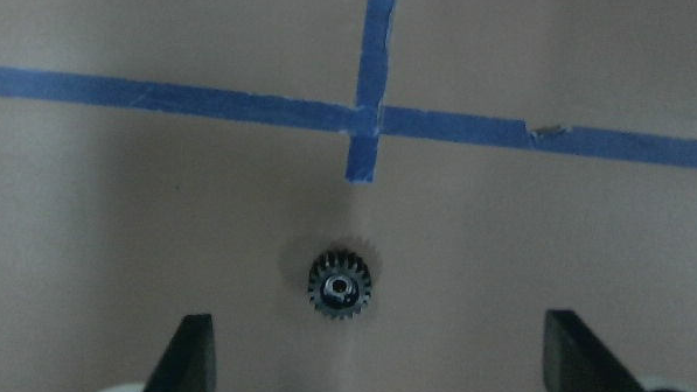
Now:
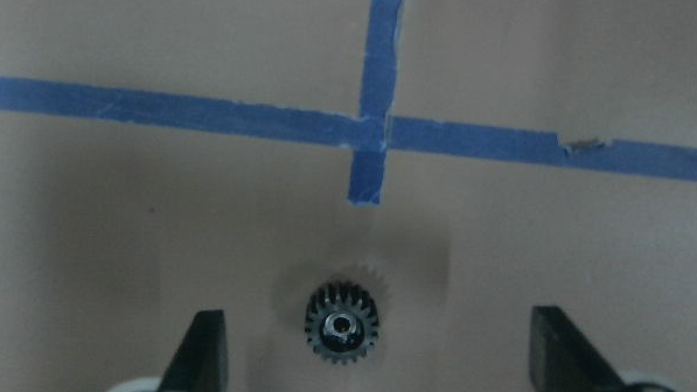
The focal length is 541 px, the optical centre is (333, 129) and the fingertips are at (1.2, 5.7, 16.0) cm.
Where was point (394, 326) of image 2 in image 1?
[384, 287]
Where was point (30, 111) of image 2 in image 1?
[73, 101]
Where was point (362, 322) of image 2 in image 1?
[357, 283]
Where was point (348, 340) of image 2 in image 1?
[345, 299]
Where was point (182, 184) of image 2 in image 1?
[203, 165]
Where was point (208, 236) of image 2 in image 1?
[225, 210]
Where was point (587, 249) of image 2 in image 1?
[551, 221]
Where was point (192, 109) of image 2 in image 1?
[212, 99]
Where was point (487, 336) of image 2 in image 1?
[465, 296]
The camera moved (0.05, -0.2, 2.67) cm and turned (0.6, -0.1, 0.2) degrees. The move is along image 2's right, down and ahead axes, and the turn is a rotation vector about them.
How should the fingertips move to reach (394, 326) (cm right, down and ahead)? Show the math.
In image 1: (384, 287)
Lens distortion: small
Corrected for the turn = (384, 287) rotated by (-0.6, 0.1, -0.2) degrees = (386, 293)
Parallax in y = 293 - 326 = -33 px
Pixels from centre = 293 - 129 = 164 px
Depth = (focal length * move down - pixels from centre * move ahead) / parallax = (541 * (-0.2) - 164 * 2.67) / (-33) = (-108.2 - 437.88) / (-33) = -546.08 / (-33) = 16.5 cm
Right of the camera = (x - centre x) * depth / focal length = (394 - 333) * 16.5 / 541 = 1.9 cm
Down from the camera = (y - centre y) * depth / focal length = (326 - 129) * 16.5 / 541 = 6.0 cm
Offset = (right, down, depth) - fingertips = (1.9, 6.0, 16.5) - (1.2, 5.7, 16.0) = (0.7, 0.3, 0.5) cm
Would the fingertips close on that exact spot? yes
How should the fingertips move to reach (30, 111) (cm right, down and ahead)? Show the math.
In image 1: (73, 101)
Lens distortion: small
Corrected for the turn = (73, 101) rotated by (-0.6, 0.1, -0.2) degrees = (74, 108)
Parallax in x = 74 - 30 = 44 px
Pixels from centre = 74 - 333 = -259 px
Depth = (focal length * move right - pixels from centre * move ahead) / parallax = (541 * 0.05 - (-259) * 2.67) / 44 = (27.05 - (-691.53)) / 44 = 718.58 / 44 = 16.3 cm
Right of the camera = (x - centre x) * depth / focal length = (30 - 333) * 16.3 / 541 = -9.1 cm
Down from the camera = (y - centre y) * depth / focal length = (111 - 129) * 16.3 / 541 = -0.5 cm
Offset = (right, down, depth) - fingertips = (-9.1, -0.5, 16.3) - (1.2, 5.7, 16.0) = (-10.3, -6.2, 0.3) cm
Would the fingertips close on that exact spot? no
